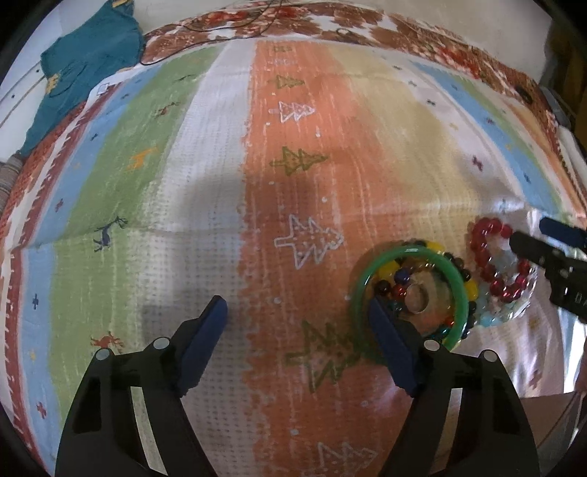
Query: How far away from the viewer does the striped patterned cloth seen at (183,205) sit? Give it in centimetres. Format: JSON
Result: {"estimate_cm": 13.6}
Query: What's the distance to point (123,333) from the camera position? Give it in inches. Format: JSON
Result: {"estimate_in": 3.8}
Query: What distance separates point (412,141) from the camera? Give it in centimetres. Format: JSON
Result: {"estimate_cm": 17.5}
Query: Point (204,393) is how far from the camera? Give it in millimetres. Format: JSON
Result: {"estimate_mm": 89}
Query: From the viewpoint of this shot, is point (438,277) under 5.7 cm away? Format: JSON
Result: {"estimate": false}
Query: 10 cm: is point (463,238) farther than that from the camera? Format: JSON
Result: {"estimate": true}
